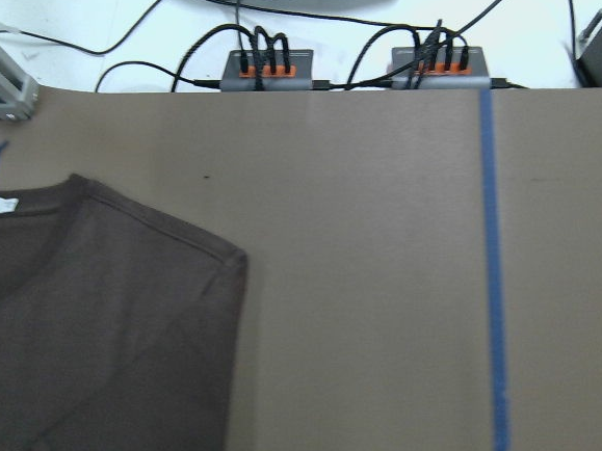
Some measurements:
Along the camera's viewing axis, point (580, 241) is 340 mm out.
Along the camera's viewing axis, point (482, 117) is 376 mm out.
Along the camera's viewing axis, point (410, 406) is 314 mm out.
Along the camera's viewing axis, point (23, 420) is 329 mm out.
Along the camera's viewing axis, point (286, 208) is 365 mm out.
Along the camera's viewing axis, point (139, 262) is 360 mm out.
